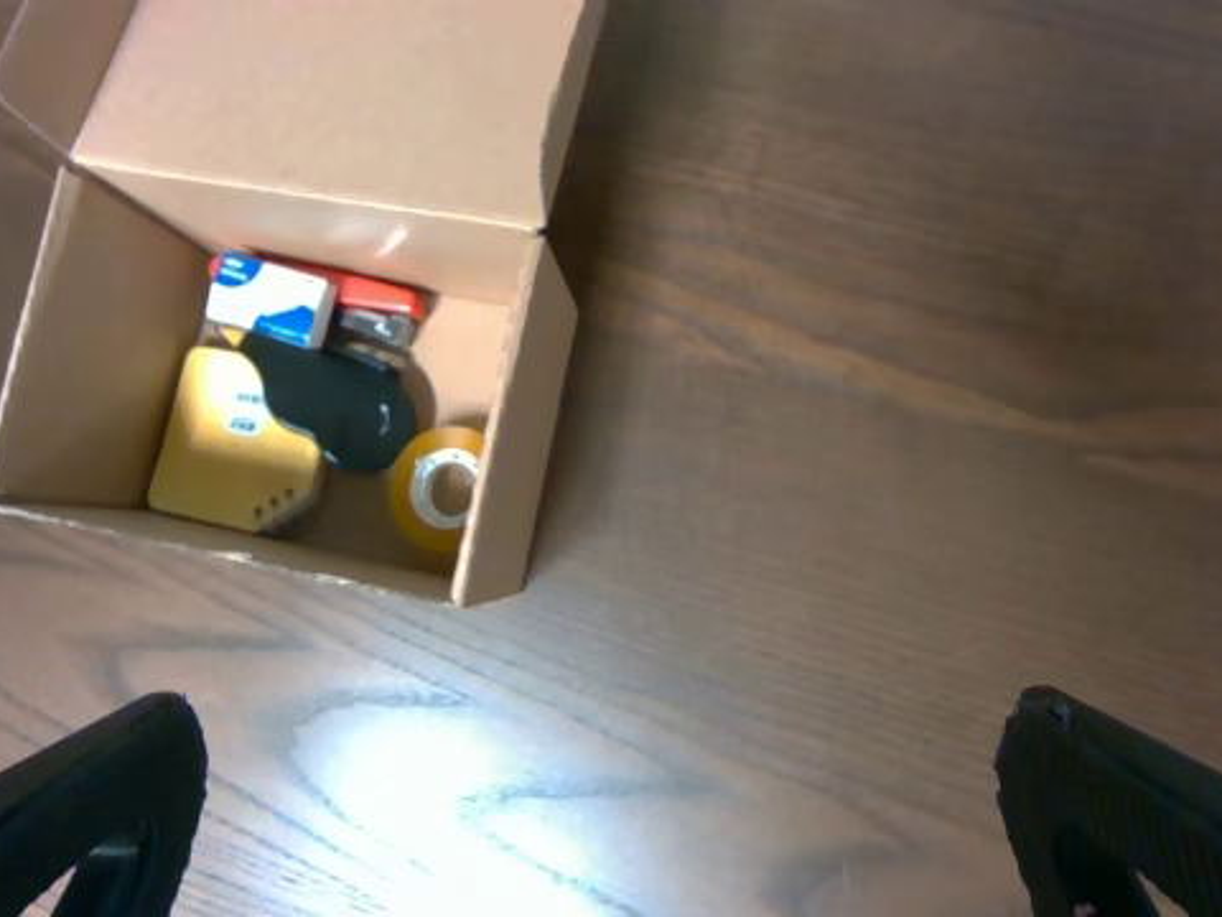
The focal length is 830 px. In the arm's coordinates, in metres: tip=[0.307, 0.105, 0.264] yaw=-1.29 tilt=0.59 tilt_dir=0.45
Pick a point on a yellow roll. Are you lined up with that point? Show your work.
Yellow roll: pixel (449, 447)
Spot straight below the gripper: (666, 629)
Error right in the image ≈ -0.093 m
Error up in the image ≈ 0.080 m
Image right, in the arm's axes = (cos(yaw), sin(yaw)) = (cos(-1.29), sin(-1.29)) = (0.277, -0.961)
Image up, in the arm's axes = (-sin(yaw), cos(yaw)) = (0.961, 0.277)
Move = error right × image right + error up × image up = -0.093 × (0.277, -0.961) + 0.080 × (0.961, 0.277) = (0.051, 0.112) m
Target = tip + move = (0.307, 0.105) + (0.051, 0.112) = (0.358, 0.217) m
Length of the move = √(0.051² + 0.112²) = 0.123 m
Lined up (within 0.02 m)? 0.123 ≥ 0.02, so no
